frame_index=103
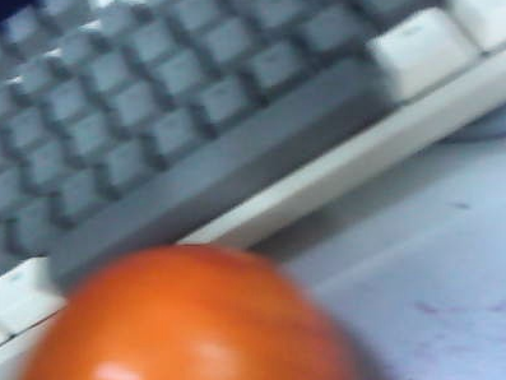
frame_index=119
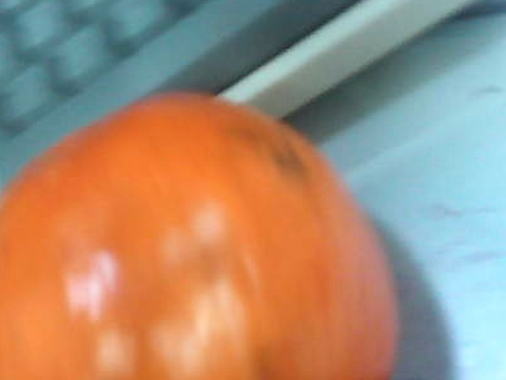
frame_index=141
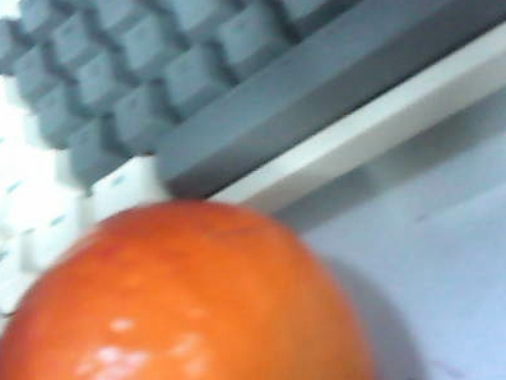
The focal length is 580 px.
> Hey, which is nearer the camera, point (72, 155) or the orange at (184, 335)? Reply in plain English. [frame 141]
the orange at (184, 335)
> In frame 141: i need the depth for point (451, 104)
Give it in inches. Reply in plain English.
Looks like 5.0 in.
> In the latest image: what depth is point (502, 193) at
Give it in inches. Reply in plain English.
Its depth is about 5.4 in.
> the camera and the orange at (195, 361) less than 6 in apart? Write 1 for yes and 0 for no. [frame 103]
1
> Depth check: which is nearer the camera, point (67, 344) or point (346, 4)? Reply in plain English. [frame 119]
It looks like point (67, 344) is nearer.
